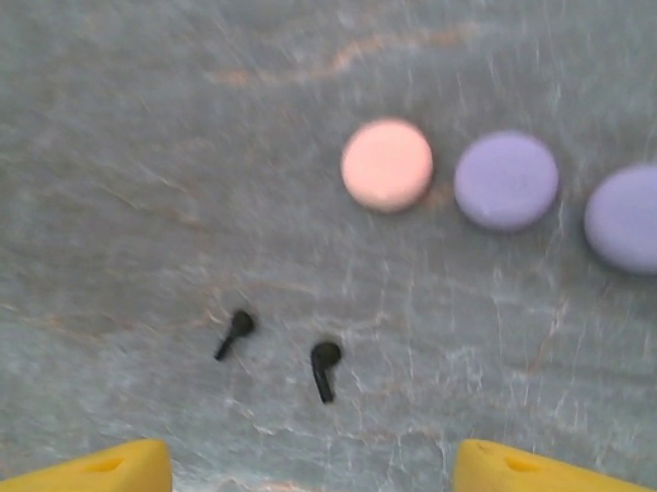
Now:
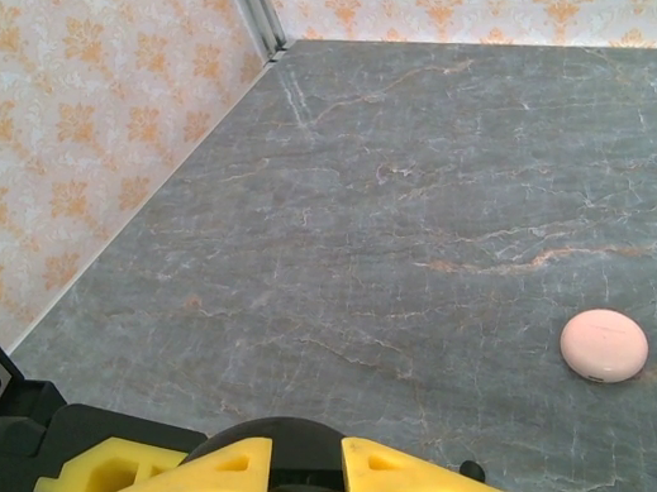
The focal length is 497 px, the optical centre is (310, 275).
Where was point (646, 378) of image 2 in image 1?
[431, 201]
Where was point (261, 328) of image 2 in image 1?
[45, 175]
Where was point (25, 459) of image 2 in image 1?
moved
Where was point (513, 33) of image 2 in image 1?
out of view
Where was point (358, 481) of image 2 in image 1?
on the gripper
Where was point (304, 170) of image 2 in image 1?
out of view
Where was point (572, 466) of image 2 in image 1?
[342, 306]
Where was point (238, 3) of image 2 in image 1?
out of view
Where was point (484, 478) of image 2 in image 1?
[255, 326]
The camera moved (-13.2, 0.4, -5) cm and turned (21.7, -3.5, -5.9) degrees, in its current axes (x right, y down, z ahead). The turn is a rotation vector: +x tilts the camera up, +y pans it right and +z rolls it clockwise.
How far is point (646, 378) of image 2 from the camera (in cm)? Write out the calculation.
Same point in image 1: (431, 201)
Lens distortion: small
Corrected for the turn = (431, 201) rotated by (-21.7, 3.5, 5.9) degrees = (464, 407)
Parallax in x = 464 - 646 = -182 px
Pixels from centre = 464 - 310 = 154 px
Depth = (focal length * move right - pixels from centre * move ahead) / parallax = (497 * (-13.2) - 154 * (-5)) / (-182) = (-6560.4 - (-770)) / (-182) = -5790.4 / (-182) = 31.8 cm
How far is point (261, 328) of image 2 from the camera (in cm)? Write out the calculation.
Same point in image 1: (45, 175)
Lens distortion: small
Corrected for the turn = (45, 175) rotated by (-21.7, 3.5, 5.9) degrees = (88, 341)
Parallax in x = 88 - 261 = -173 px
Pixels from centre = 88 - 310 = -222 px
Depth = (focal length * move right - pixels from centre * move ahead) / parallax = (497 * (-13.2) - (-222) * (-5)) / (-173) = (-6560.4 - 1110) / (-173) = -7670.4 / (-173) = 44.3 cm
